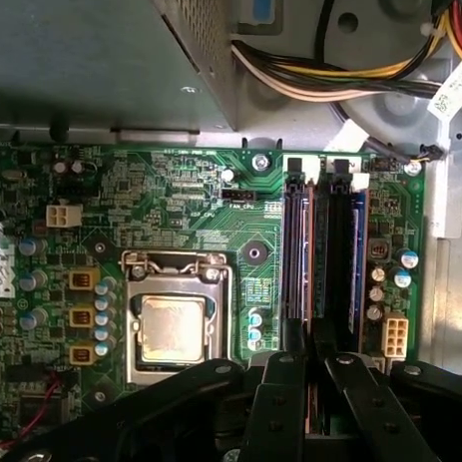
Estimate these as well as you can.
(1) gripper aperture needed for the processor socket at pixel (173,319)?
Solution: Something like 3.1 centimetres.
